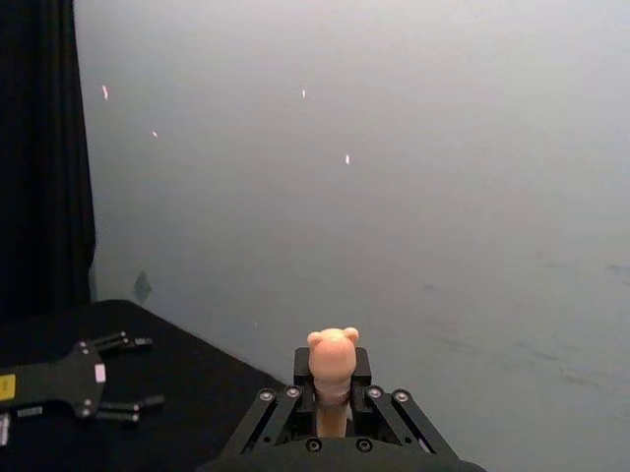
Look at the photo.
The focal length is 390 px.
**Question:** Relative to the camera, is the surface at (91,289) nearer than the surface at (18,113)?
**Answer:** No.

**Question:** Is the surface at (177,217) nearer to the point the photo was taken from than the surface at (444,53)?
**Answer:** No.

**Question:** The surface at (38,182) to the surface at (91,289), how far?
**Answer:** Roughly 28.7 centimeters.

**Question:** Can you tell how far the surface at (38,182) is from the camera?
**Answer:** Roughly 85.9 centimeters.

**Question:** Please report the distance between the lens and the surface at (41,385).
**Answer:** Roughly 35.0 centimeters.

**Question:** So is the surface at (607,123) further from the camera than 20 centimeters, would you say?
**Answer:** Yes.

